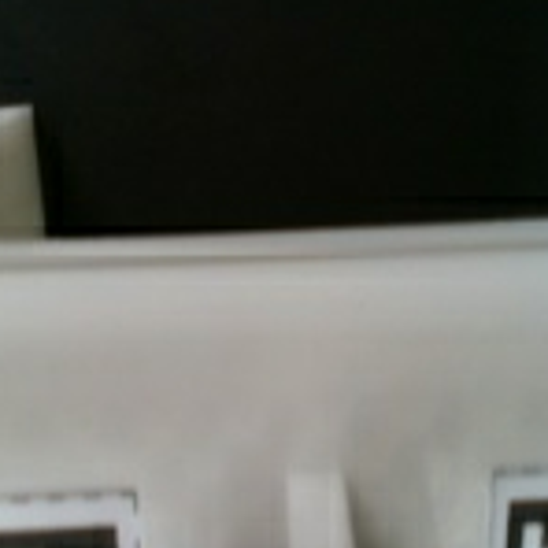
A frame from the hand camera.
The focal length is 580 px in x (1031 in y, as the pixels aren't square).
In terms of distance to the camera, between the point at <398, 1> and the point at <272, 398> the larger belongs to the point at <398, 1>.
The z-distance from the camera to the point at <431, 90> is 0.127 metres.
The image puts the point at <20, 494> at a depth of 0.106 metres.
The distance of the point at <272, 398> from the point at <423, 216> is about 0.048 metres.
